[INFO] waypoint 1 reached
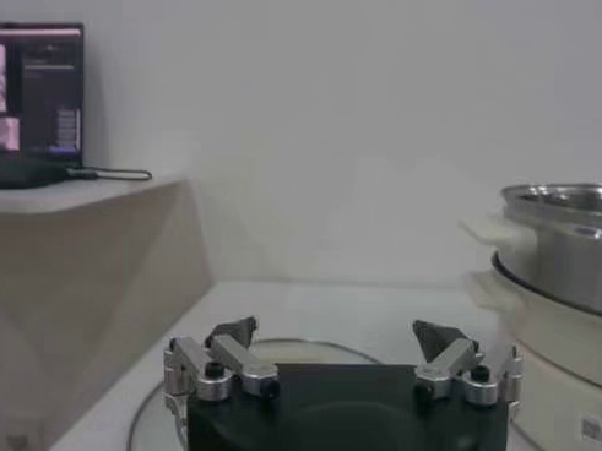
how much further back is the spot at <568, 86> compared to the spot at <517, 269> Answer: 30.0 centimeters.
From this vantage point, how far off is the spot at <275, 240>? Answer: 76.6 centimeters.
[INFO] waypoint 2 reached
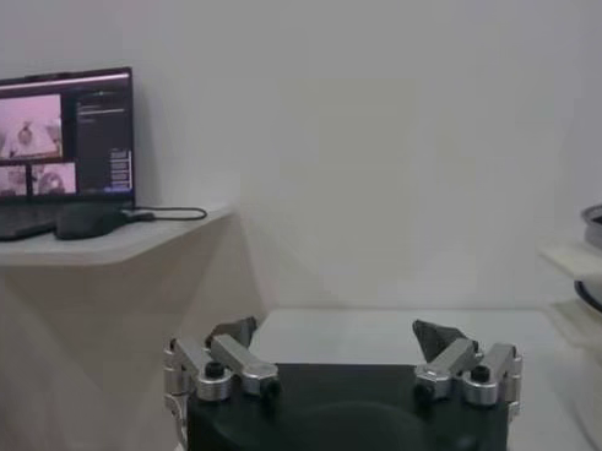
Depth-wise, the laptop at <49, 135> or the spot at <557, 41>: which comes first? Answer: The spot at <557, 41>.
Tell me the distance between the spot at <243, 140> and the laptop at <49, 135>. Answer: 36.9 centimeters.
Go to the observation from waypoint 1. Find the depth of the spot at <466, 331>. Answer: 56.8 centimeters.
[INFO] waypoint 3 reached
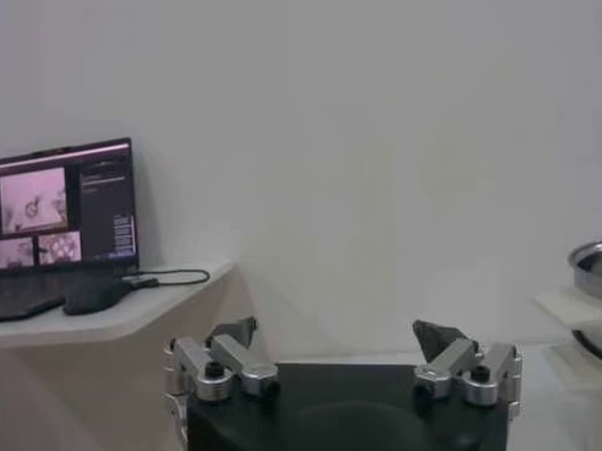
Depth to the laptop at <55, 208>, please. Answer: 80.5 centimeters.
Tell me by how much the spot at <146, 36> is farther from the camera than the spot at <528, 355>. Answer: 14.0 centimeters.
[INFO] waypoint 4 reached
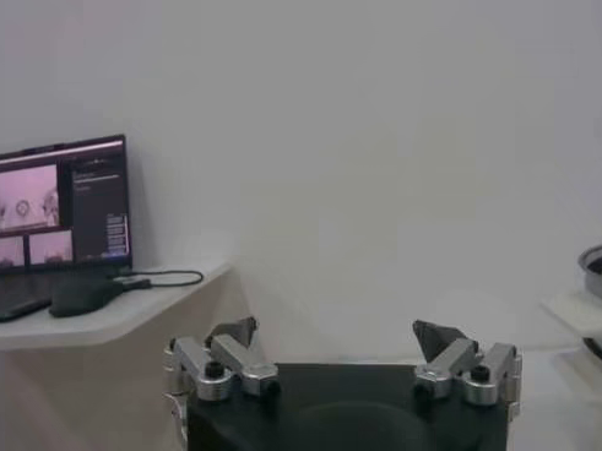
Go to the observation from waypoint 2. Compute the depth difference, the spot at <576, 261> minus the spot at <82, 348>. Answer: -57.0 centimeters.
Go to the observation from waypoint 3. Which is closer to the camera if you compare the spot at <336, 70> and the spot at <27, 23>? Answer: The spot at <336, 70>.
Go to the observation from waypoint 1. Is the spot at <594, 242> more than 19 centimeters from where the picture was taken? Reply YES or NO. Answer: YES.
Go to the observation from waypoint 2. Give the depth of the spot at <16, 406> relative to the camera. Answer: 95.6 centimeters.
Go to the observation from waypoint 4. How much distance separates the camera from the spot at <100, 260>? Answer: 75.6 centimeters.
